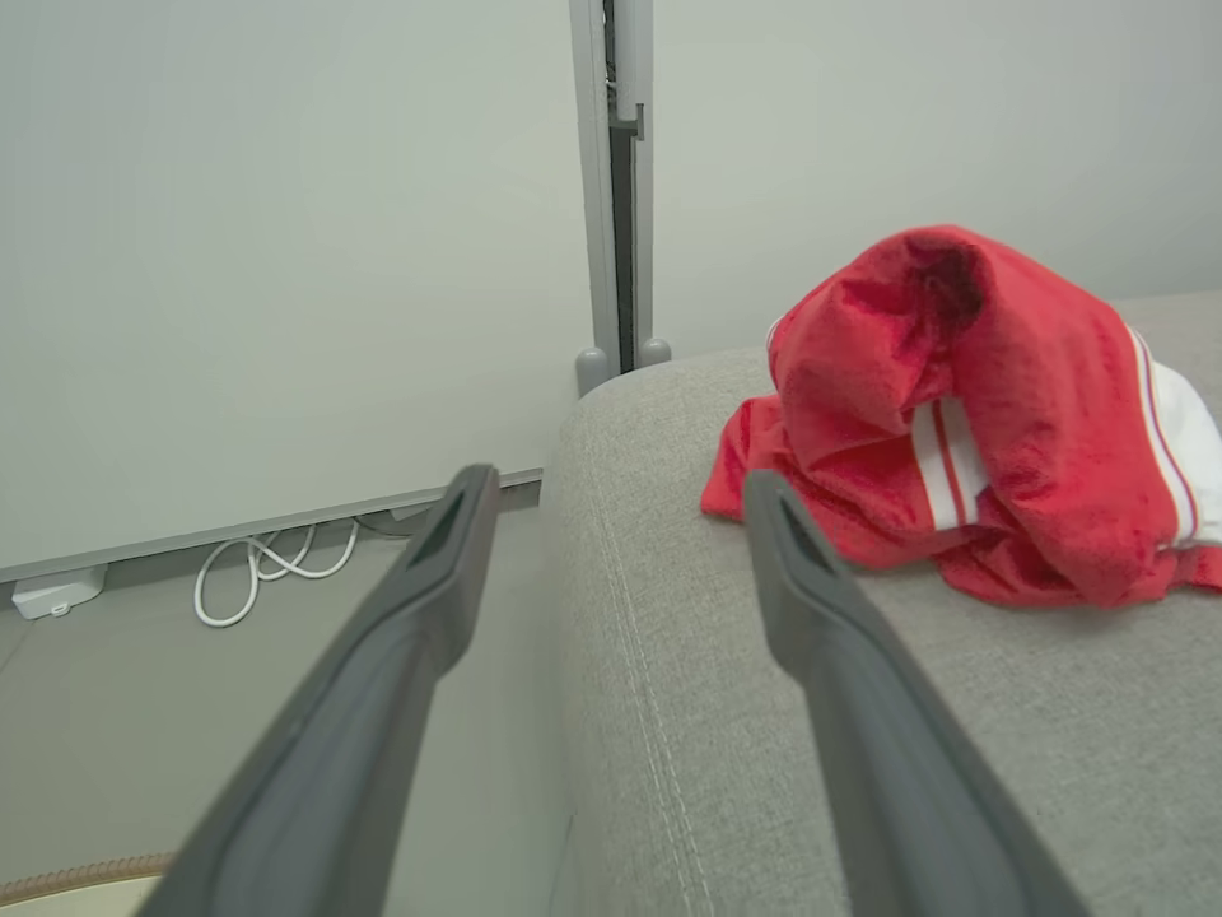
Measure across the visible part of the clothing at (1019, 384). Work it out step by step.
Real span ≈ 12.7 cm
Opposite edges: (950, 584), (1058, 275)
Apparent span = sqrt((1058 - 950)^2 + (584 - 275)^2) = 327 px
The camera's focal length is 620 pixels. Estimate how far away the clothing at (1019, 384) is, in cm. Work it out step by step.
Distance from the camera = focal length * real span / apparent span = 620 * 12.7 / 327 = 24.1 cm
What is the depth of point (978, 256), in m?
0.193
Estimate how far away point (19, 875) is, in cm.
50.3
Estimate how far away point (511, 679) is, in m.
0.657
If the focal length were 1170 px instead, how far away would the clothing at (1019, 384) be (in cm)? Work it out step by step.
Distance from the camera = focal length * real span / apparent span = 1170 * 12.7 / 327 = 45.4 cm
